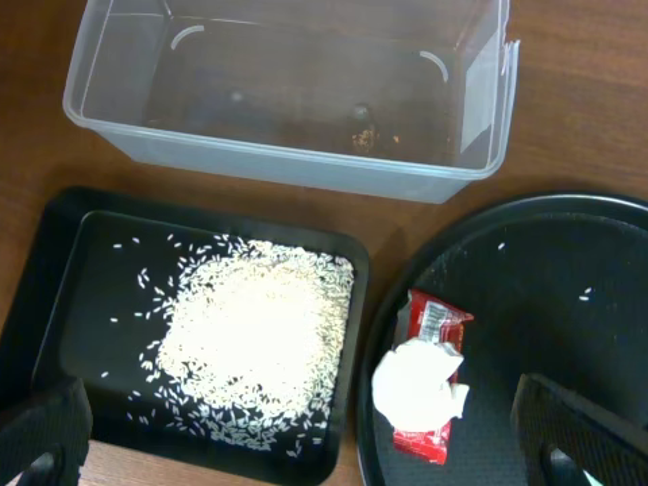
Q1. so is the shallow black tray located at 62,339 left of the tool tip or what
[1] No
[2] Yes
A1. [2]

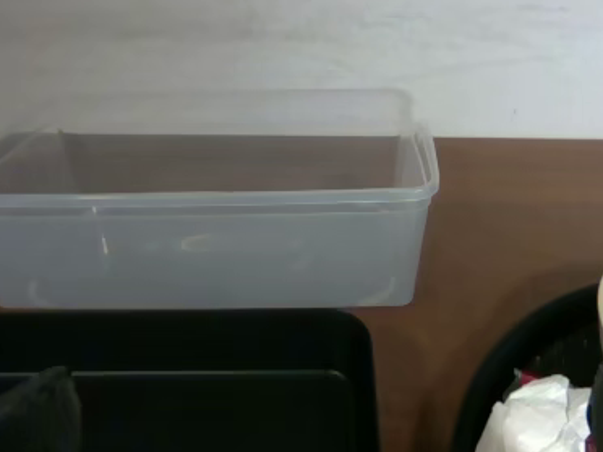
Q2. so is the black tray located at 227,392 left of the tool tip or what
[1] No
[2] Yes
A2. [2]

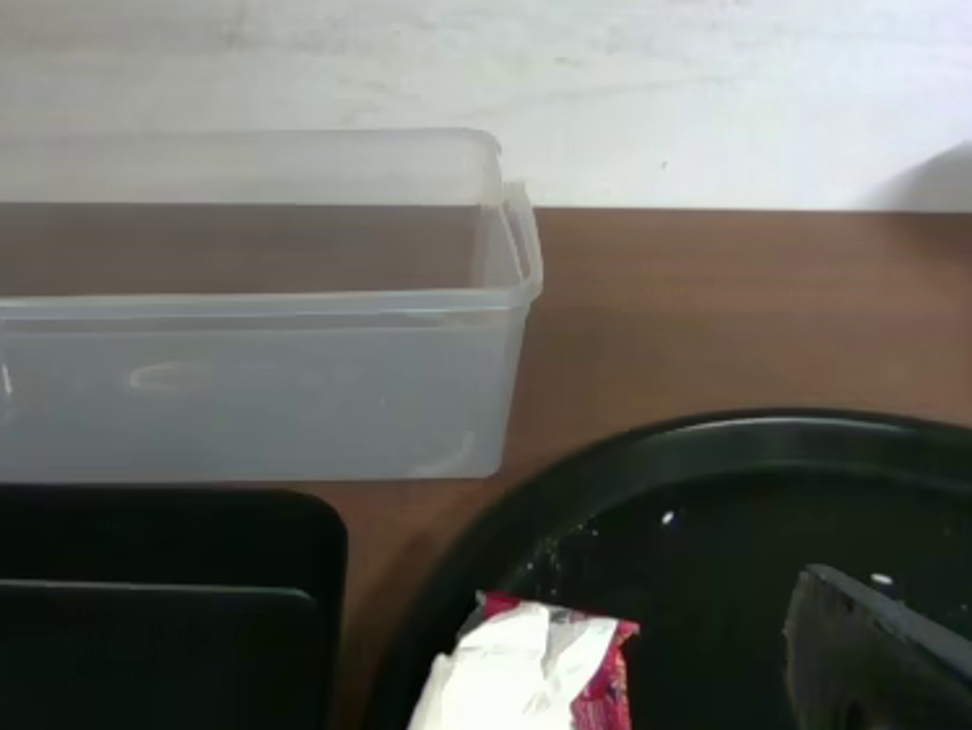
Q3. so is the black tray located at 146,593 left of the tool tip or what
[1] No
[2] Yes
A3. [2]

